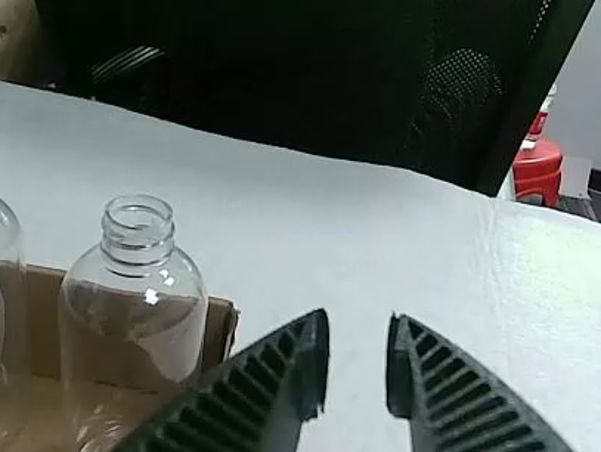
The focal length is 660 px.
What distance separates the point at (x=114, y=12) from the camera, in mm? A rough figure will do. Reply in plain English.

Looking through the camera, the point at (x=114, y=12) is about 657mm away.

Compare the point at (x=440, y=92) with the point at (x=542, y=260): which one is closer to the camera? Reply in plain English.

The nearer to the camera, of the point at (x=440, y=92) and the point at (x=542, y=260), is the point at (x=542, y=260).

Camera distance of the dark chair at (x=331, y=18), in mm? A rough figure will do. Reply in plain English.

The distance from the camera to the dark chair at (x=331, y=18) is 597mm.

